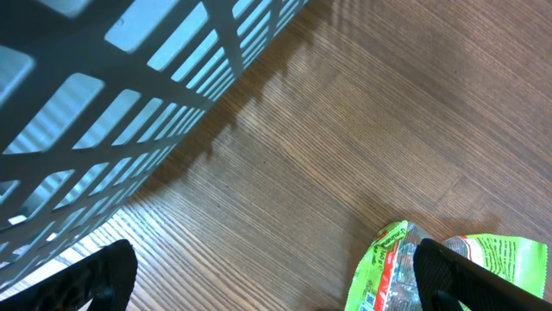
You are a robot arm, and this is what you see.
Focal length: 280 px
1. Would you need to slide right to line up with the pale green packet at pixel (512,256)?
Yes.
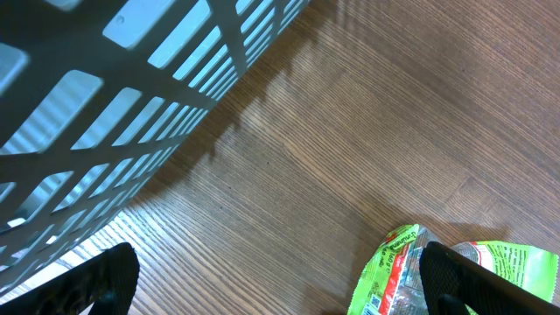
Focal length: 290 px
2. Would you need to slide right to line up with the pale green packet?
Yes.
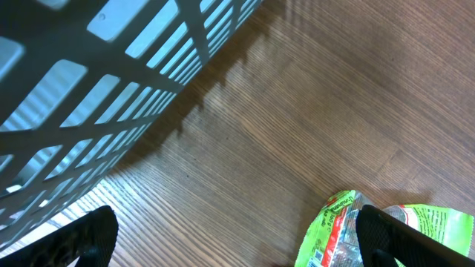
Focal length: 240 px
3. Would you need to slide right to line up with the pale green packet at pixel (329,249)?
Yes.
